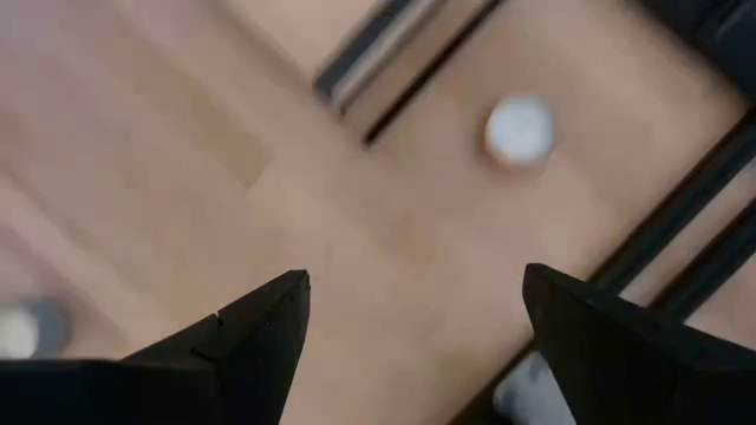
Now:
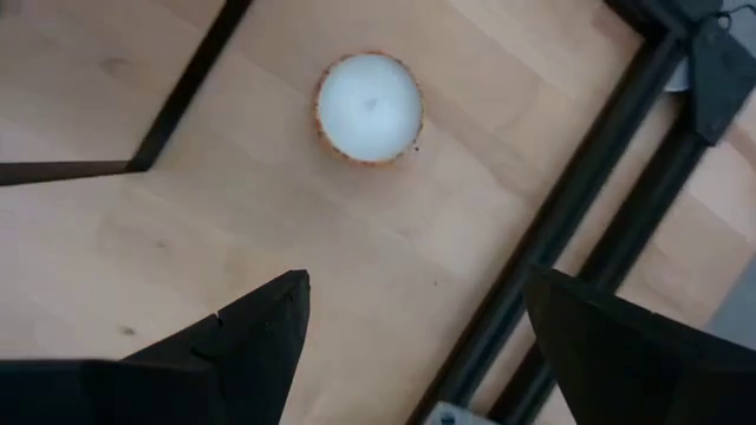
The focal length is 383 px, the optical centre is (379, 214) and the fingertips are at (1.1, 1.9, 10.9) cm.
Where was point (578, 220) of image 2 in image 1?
[666, 242]
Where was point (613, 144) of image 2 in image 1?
[707, 186]
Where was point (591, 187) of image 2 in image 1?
[680, 218]
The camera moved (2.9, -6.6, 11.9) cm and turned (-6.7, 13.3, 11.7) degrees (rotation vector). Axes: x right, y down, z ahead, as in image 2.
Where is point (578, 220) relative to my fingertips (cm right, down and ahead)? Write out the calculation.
Same point in image 1: (666, 242)
Lens distortion: small
With the camera's turn undone = (666, 242) rotated by (6.7, -13.3, -11.7) degrees = (543, 153)
Disparity in y = 153 − 220 = -67 px
Pixels from centre = 153 − 214 = -61 px
Depth = (focal length × move down − pixels from centre × move ahead) ÷ disparity = (383 × (-6.6) − (-61) × 11.9) ÷ (-67) = (-2527.8 − (-725.9)) ÷ (-67) = -1801.9 ÷ (-67) = 26.9 cm
Right of the camera = (x − centre x) × depth ÷ focal length = (578 − 379) × 26.9 ÷ 383 = 14.0 cm
Down from the camera = (y − centre y) × depth ÷ focal length = (220 − 214) × 26.9 ÷ 383 = 0.4 cm
Offset = (right, down, depth) − fingertips = (14.0, 0.4, 26.9) − (1.1, 1.9, 10.9) = (12.9, -1.5, 16.0) cm
Would closing now pinch that exact spot? no
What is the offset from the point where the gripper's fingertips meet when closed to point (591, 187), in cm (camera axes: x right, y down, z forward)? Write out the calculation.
Same point in image 1: (680, 218)
Lens distortion: small
With the camera's turn undone = (680, 218) rotated by (6.7, -13.3, -11.7) degrees = (551, 130)
Disparity in y = 130 − 187 = -57 px
Pixels from centre = 130 − 214 = -84 px
Depth = (focal length × move down − pixels from centre × move ahead) ÷ disparity = (383 × (-6.6) − (-84) × 11.9) ÷ (-57) = (-2527.8 − (-999.6)) ÷ (-57) = -1528.2 ÷ (-57) = 26.8 cm
Right of the camera = (x − centre x) × depth ÷ focal length = (591 − 379) × 26.8 ÷ 383 = 14.8 cm
Down from the camera = (y − centre y) × depth ÷ focal length = (187 − 214) × 26.8 ÷ 383 = -1.9 cm
Offset = (right, down, depth) − fingertips = (14.8, -1.9, 26.8) − (1.1, 1.9, 10.9) = (13.7, -3.8, 15.9) cm
Would closing now pinch that exact spot? no
